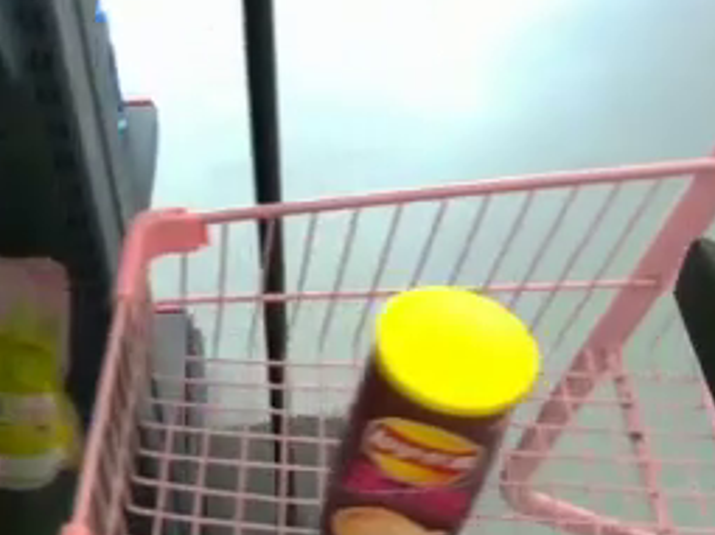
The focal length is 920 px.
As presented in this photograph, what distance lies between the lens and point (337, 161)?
5.417 feet

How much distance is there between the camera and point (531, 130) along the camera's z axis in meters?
1.731

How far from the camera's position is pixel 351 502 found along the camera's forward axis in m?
0.398

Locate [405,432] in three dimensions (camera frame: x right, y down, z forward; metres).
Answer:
(0.017, 0.063, 0.354)

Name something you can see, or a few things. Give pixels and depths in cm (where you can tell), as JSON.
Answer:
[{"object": "yellow lid", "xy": [458, 351], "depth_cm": 34.9}, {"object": "cart", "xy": [478, 200]}]

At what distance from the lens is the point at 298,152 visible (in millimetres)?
1664

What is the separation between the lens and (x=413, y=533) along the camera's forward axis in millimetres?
401

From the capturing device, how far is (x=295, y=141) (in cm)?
168.1

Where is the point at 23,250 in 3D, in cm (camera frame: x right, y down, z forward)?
(-19.7, -1.0, 52.3)

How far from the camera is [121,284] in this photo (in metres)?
0.456

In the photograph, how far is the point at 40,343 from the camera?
0.506 m
